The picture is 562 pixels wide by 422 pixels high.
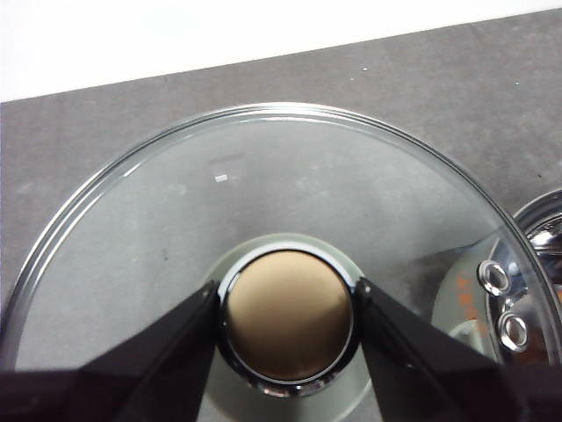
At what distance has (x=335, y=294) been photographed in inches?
4.91

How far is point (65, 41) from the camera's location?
0.51m

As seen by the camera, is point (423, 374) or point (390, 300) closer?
point (423, 374)

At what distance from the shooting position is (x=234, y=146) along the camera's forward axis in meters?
0.51

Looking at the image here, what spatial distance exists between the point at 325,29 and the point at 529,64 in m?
0.31

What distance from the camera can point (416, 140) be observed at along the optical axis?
0.22 meters

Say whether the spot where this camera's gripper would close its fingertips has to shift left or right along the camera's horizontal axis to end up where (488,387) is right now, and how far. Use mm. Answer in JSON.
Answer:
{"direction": "right", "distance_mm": 37}

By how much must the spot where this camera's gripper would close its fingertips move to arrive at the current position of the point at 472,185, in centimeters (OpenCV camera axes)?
(10.0, -4.1, 8.3)

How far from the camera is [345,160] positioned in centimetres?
52.4

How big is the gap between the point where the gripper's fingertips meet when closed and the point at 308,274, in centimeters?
1.2

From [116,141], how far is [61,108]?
4.27 inches

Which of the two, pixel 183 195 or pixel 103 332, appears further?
pixel 183 195

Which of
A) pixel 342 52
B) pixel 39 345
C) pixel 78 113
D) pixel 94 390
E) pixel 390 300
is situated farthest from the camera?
pixel 342 52

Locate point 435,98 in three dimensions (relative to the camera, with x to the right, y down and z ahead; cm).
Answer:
(21.2, -16.1, 57.2)

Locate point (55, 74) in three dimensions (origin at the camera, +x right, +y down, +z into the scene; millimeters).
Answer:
(-314, -186, 543)

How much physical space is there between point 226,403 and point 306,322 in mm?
46

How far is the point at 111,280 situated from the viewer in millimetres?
446

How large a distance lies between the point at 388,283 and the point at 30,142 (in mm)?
503

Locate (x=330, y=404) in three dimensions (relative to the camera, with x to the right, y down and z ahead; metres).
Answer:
(0.016, 0.070, 0.146)

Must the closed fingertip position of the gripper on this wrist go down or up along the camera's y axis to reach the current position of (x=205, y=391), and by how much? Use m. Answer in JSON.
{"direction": "down", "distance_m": 0.036}

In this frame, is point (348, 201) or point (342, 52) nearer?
point (348, 201)

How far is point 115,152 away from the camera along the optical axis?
535 mm

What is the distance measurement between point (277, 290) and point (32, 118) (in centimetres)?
58.8

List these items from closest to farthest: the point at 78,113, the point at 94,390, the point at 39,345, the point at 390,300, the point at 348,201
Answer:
the point at 94,390 → the point at 390,300 → the point at 39,345 → the point at 348,201 → the point at 78,113

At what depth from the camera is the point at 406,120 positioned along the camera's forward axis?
556 mm

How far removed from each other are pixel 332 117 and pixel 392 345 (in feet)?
0.48

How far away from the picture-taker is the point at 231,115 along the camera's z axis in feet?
0.71
